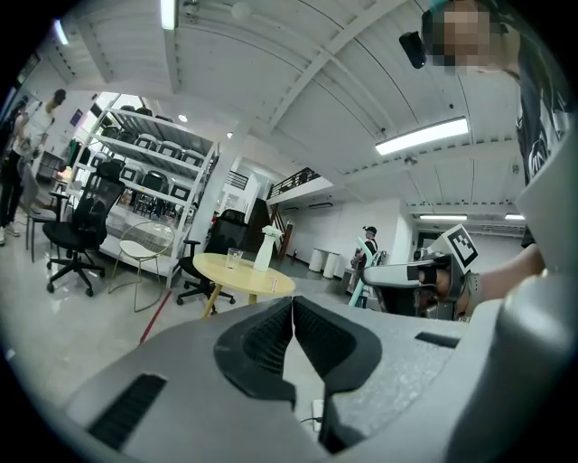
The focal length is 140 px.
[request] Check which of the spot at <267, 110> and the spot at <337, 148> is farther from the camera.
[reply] the spot at <337, 148>
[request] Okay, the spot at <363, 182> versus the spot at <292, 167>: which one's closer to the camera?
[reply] the spot at <363, 182>
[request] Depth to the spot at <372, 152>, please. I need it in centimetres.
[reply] 202 centimeters
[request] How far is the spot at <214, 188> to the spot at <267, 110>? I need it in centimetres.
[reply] 156 centimeters
